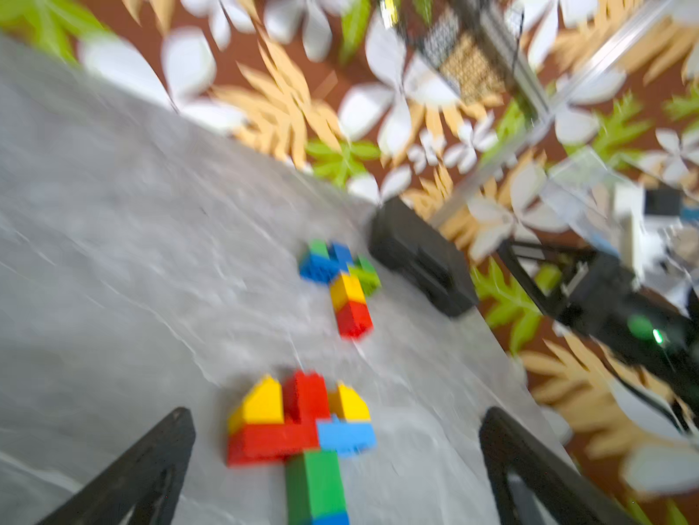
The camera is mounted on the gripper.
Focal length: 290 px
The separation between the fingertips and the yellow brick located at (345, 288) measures 12 inches.
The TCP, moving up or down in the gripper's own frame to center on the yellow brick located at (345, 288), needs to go 5 inches down.
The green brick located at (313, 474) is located 6 inches from the end effector's fingertips.
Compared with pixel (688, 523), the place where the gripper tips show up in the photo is higher.
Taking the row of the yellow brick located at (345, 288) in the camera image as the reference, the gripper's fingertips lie below it.
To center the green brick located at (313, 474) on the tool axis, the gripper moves 1 inch left and 6 inches down.
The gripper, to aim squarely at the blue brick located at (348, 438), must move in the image down.
